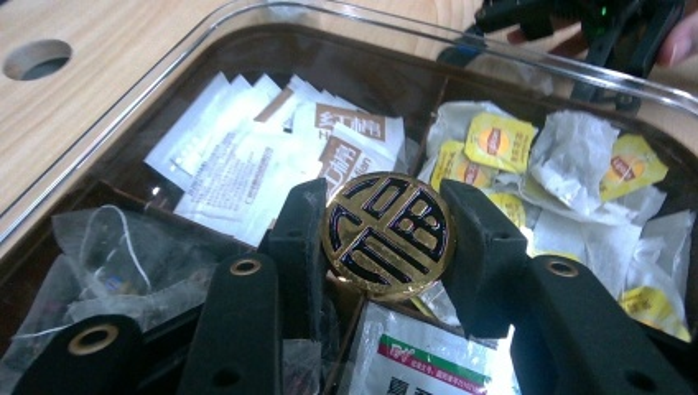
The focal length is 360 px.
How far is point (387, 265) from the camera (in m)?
0.087
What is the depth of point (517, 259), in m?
0.075
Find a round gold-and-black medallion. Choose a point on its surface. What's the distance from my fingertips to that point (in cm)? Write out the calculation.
Where the fingertips would meet: at (381, 218), depth: about 11.2 cm
Round gold-and-black medallion: at (387, 236), depth: about 9.0 cm
Ahead = object depth - fingertip depth = 9.0 - 11.2 = -2.2 cm
Right of the fingertips: about -0.1 cm
Down from the fingertips: about 0.3 cm
Distance = sqrt(ahead^2 + right^2 + down^2) = sqrt((-2.2)^2 + (-0.1)^2 + 0.3^2) = 2.2 cm
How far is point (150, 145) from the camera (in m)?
0.172
